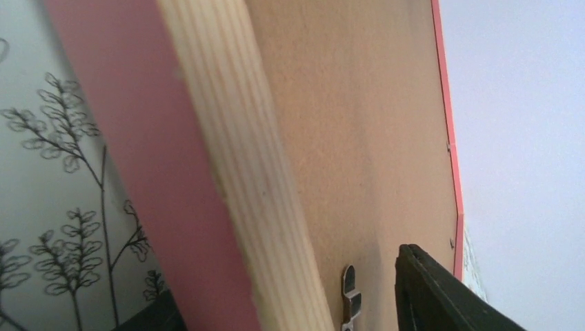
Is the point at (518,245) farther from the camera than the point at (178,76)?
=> Yep
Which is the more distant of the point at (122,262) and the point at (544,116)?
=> The point at (544,116) sits farther back.
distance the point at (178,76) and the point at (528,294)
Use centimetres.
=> 72.8 cm or so.
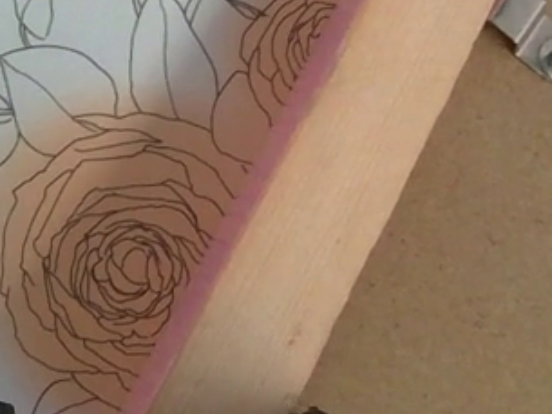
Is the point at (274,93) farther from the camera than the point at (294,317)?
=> Yep
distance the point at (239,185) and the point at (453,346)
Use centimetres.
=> 3.5 cm or so.
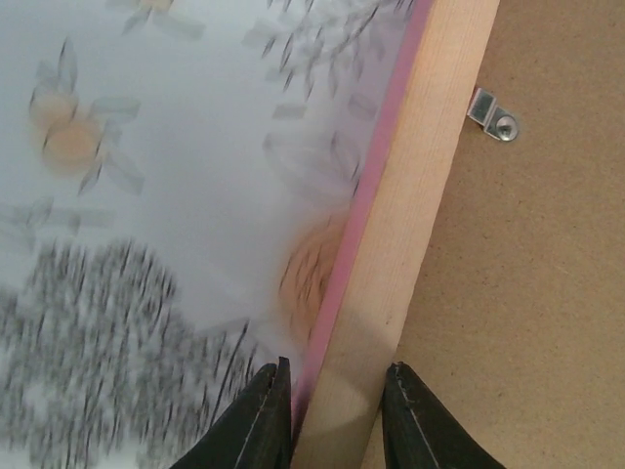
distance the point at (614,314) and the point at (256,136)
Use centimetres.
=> 11.0 cm or so.
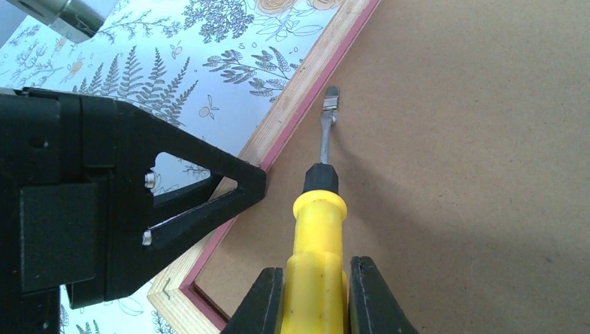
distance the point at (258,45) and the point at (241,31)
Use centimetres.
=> 2.4 cm or so.
